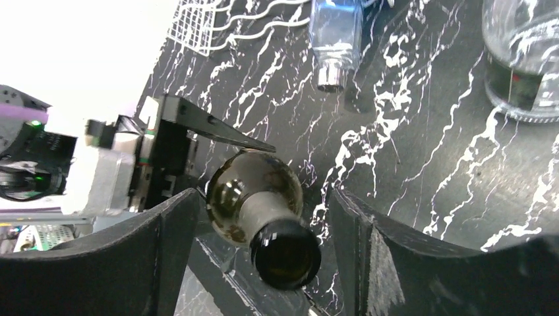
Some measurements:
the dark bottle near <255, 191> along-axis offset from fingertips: 0.9 inches.
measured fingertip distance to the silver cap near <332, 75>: 9.5 inches.
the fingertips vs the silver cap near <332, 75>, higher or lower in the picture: Lower.
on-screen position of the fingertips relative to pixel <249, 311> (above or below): Above.
